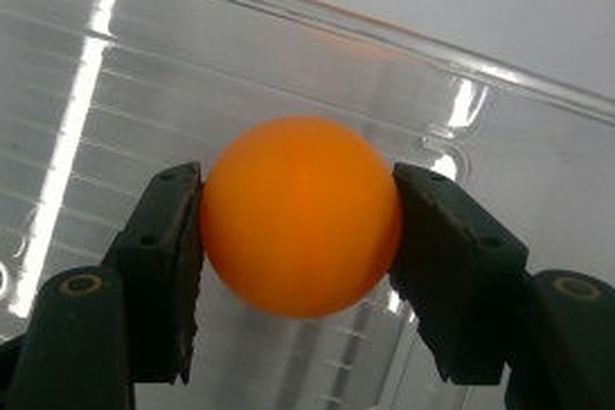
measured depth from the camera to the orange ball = 3 in
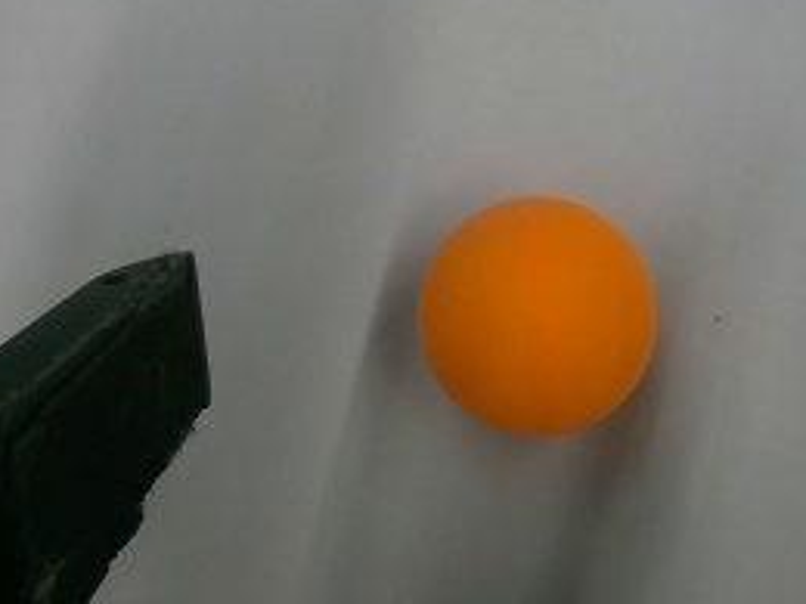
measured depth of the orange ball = 4 in
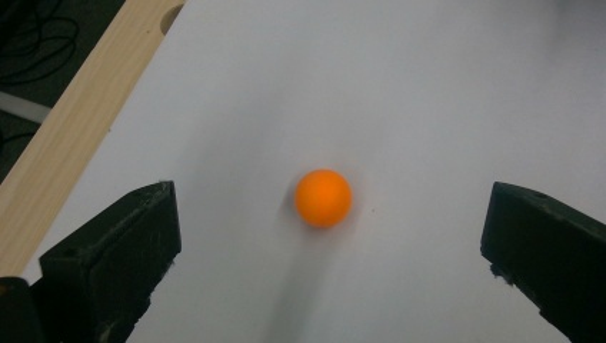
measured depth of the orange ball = 8 in
